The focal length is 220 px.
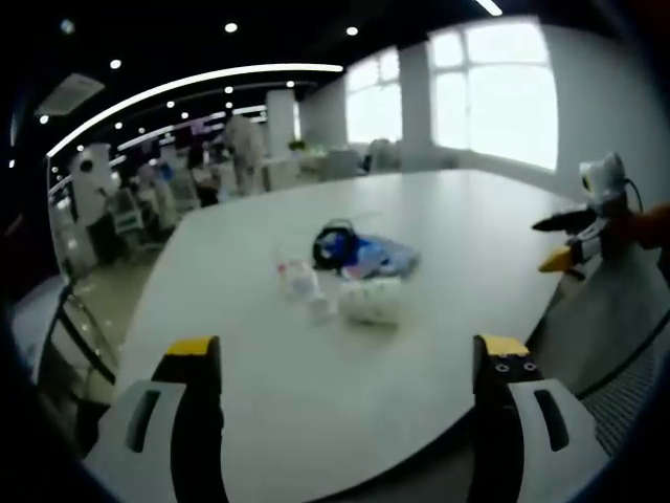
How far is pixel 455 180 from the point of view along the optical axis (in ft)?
4.11

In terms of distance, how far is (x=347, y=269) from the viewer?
1.373 feet

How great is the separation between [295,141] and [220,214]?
9.789ft

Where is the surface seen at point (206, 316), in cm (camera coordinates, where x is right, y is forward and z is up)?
(-23.6, 31.6, -12.1)

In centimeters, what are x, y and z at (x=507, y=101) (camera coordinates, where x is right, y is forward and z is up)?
(175.8, 151.2, 156.3)

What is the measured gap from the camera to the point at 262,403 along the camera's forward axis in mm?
193

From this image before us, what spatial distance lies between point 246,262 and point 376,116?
154.94 inches

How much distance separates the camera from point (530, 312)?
273 mm

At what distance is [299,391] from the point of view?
21.4cm

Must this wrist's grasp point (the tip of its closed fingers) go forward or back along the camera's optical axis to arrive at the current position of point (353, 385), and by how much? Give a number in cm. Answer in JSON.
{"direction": "forward", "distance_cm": 9.7}

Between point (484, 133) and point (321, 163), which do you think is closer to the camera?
point (484, 133)

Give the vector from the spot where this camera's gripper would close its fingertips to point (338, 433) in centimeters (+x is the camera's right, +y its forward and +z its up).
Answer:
(-0.3, 4.2, -13.8)

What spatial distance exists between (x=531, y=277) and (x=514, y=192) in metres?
1.03

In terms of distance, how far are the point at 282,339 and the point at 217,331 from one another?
11.2 centimetres

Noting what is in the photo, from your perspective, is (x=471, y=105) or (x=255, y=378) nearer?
(x=255, y=378)

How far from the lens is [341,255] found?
435 millimetres

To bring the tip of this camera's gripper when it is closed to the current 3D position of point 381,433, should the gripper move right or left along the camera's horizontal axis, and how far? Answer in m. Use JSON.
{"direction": "right", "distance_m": 0.040}

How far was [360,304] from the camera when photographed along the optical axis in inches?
11.29

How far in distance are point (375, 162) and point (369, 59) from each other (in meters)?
2.70

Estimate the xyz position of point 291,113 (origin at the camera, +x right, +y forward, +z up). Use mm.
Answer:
(-1347, 4873, 3396)

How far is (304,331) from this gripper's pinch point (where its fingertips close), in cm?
19.8

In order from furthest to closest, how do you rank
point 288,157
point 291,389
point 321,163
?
point 321,163 → point 288,157 → point 291,389

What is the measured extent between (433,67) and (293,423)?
3.50 meters

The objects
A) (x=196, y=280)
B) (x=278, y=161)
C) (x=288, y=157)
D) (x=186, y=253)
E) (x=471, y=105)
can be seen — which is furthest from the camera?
(x=288, y=157)

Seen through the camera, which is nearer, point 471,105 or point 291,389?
point 291,389

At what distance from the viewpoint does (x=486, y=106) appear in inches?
69.81

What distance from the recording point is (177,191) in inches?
73.51
